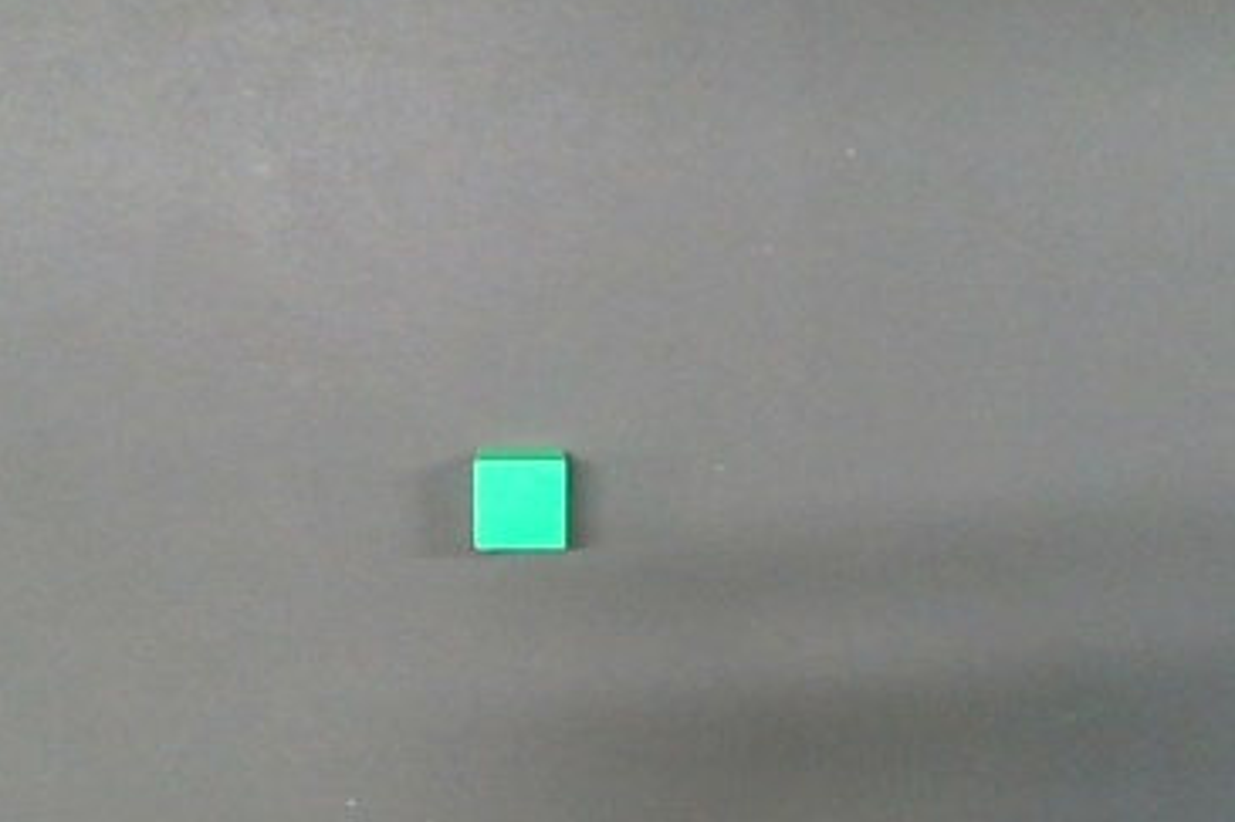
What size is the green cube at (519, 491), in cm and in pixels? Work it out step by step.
Real size ≈ 4.0 cm
Opposite edges: (519, 448), (519, 549)
Size in pixels = 549 - 448 = 101 px
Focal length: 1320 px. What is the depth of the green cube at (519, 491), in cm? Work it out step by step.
Depth = focal length * real size / size in pixels = 1320 * 4.0 / 101 = 52.3 cm
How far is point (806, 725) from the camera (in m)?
0.560
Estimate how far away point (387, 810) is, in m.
0.564
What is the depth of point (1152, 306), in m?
0.536
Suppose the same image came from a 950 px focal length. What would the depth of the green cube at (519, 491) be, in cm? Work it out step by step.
Depth = focal length * real size / size in pixels = 950 * 4.0 / 101 = 37.6 cm
